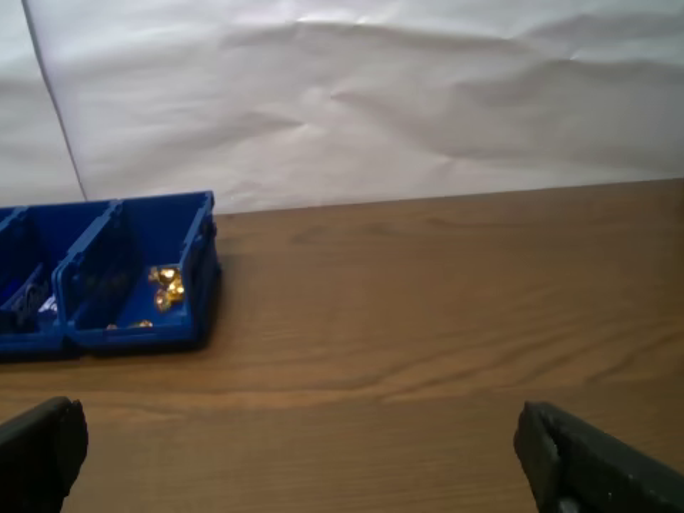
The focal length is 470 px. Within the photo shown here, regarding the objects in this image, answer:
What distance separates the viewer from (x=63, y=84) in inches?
20.28

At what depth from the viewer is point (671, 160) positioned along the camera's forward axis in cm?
63.7

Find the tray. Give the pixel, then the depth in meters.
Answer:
(138, 331), 0.356 meters

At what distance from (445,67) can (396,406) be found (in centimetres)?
40.2

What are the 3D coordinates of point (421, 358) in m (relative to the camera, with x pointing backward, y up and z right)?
(-0.363, -0.078, 0.060)

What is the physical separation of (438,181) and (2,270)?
0.503 metres

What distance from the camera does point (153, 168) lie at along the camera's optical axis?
57.4 cm

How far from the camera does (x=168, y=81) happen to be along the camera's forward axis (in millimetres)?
527

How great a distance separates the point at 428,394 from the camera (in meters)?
0.332

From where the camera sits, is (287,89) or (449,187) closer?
(287,89)

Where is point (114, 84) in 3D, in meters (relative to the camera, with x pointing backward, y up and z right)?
(-0.521, 0.199, -0.264)

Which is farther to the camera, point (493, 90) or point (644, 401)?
point (493, 90)

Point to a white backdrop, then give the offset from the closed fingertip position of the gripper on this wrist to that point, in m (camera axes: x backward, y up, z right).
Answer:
[394,100], offset (-0.467, 0.218, 0.069)

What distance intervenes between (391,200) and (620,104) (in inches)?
11.61

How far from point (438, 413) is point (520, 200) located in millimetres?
390

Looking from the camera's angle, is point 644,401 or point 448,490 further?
point 644,401

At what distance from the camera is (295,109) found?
0.559m

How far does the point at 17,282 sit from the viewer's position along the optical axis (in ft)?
1.394

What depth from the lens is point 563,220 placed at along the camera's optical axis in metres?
0.567
